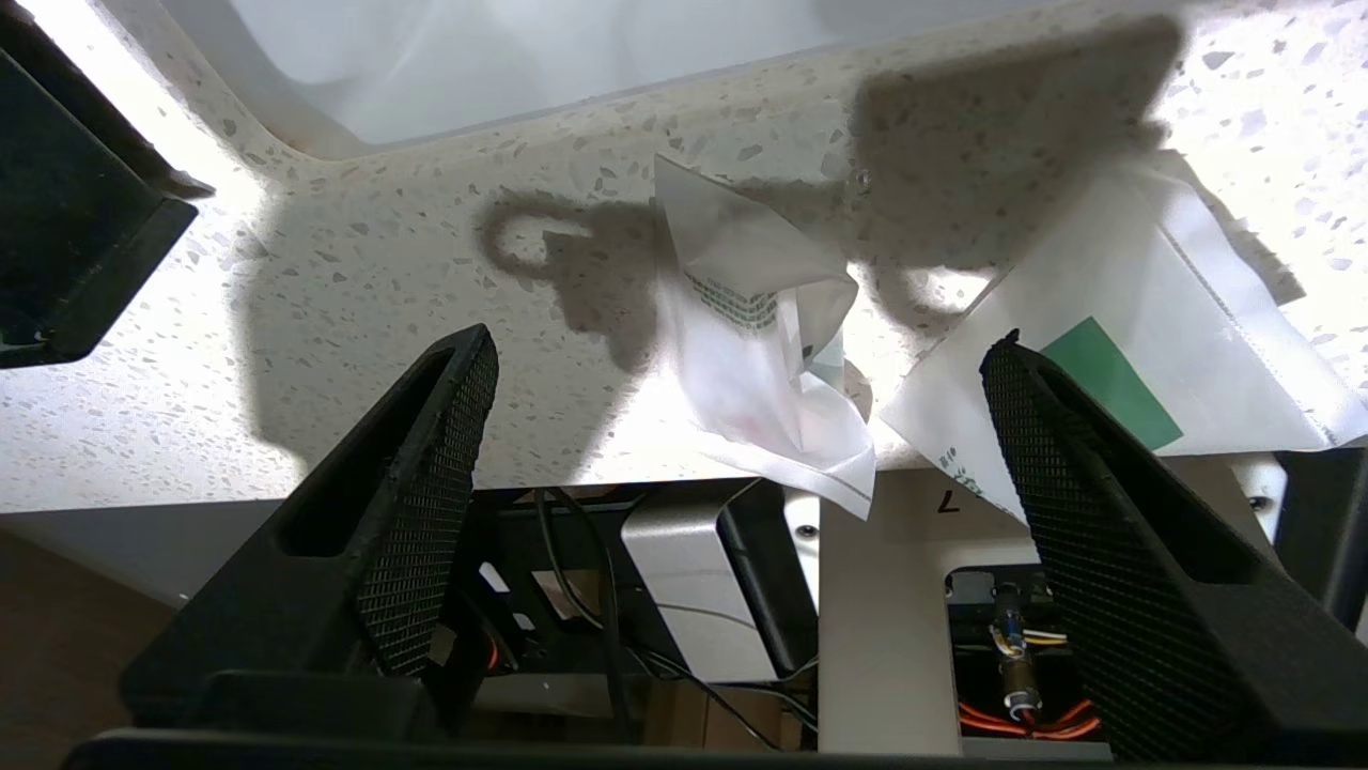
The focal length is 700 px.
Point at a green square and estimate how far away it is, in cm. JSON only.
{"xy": [1110, 379], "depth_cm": 13.6}
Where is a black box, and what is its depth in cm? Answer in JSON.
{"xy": [63, 245], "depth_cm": 13.8}
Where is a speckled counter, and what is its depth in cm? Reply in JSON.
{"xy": [428, 267], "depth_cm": 17.8}
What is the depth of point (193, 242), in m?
0.182
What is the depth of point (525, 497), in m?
0.374
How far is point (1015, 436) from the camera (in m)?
0.111
